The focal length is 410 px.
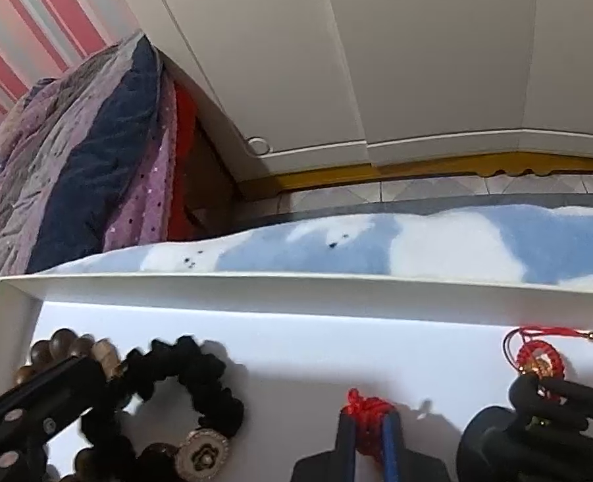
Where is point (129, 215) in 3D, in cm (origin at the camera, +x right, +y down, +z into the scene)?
(-30.7, -5.6, 70.2)

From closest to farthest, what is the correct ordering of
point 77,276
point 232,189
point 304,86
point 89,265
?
point 77,276, point 89,265, point 304,86, point 232,189

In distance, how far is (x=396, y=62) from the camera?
32.05 inches

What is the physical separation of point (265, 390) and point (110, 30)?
171.0 cm

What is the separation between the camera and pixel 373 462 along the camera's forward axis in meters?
0.127

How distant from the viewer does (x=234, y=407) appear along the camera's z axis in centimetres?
14.6

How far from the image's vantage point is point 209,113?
3.250 feet

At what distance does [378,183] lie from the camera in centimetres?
116.9

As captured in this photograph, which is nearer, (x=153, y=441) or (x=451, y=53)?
(x=153, y=441)

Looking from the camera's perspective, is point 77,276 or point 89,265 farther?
point 89,265

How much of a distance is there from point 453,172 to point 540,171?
0.259 meters

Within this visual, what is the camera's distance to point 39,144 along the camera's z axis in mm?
906

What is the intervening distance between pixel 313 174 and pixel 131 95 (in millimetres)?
568

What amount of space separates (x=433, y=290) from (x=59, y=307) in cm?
21.6

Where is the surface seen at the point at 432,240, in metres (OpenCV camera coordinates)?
(0.059, -0.001, 0.171)

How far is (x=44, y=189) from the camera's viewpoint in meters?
0.739

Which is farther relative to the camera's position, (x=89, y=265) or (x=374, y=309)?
(x=89, y=265)

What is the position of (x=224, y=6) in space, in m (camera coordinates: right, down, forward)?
(-0.166, -0.488, 0.732)

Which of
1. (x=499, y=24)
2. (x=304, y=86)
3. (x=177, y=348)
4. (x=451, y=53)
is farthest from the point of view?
(x=304, y=86)

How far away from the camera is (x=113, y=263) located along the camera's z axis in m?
0.226

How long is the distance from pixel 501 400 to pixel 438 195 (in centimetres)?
103.5

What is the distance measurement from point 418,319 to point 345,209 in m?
1.019

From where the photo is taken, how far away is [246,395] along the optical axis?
0.156m
